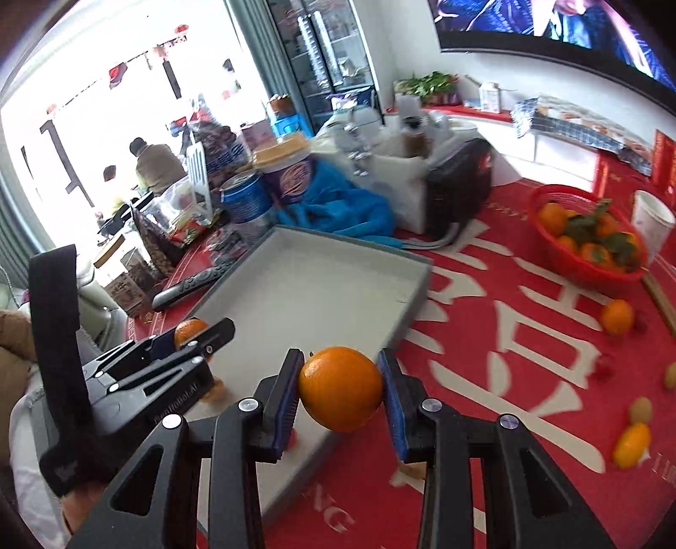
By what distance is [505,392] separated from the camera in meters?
0.158

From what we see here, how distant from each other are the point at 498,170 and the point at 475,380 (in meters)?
0.332

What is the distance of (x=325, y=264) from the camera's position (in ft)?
0.977

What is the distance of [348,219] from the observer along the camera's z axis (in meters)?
0.289

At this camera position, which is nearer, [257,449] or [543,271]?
[257,449]

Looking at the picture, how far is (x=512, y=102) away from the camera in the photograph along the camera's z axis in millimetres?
1010

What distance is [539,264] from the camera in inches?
8.75

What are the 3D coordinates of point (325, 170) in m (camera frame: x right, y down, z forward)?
(-0.020, -0.150, 0.307)

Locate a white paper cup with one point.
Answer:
(653,220)

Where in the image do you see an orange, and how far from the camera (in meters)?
(341, 387), 0.094 meters

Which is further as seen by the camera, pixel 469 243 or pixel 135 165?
pixel 135 165

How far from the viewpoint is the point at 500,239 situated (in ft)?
0.863

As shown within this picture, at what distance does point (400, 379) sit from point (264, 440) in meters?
0.054

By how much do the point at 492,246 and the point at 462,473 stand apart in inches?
10.74

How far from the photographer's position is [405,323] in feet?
0.656

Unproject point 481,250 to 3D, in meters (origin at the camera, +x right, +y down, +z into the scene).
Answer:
(0.158, -0.044, 0.260)

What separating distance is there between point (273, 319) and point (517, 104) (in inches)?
65.29

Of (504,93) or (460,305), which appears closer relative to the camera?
(460,305)

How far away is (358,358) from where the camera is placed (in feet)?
0.333
